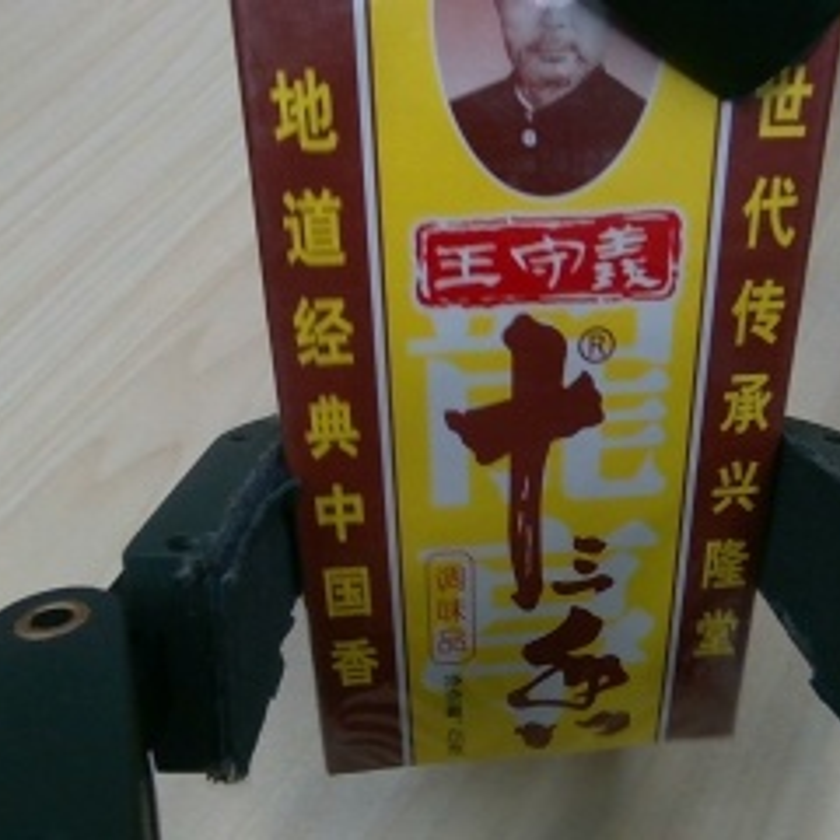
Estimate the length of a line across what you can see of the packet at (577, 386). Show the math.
Physical size ≈ 5.4 cm
Edge pixels: (278, 386), (785, 386)
Size in the image = 785 - 278 = 507 px
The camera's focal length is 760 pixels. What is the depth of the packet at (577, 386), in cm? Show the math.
Depth = focal length × physical size / size in the image = 760 × 5.4 / 507 = 8.1 cm
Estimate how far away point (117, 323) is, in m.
0.22
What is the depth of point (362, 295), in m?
0.07
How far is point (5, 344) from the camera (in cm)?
22.3
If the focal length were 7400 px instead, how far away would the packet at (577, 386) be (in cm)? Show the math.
Depth = focal length × physical size / size in the image = 7400 × 5.4 / 507 = 78.8 cm
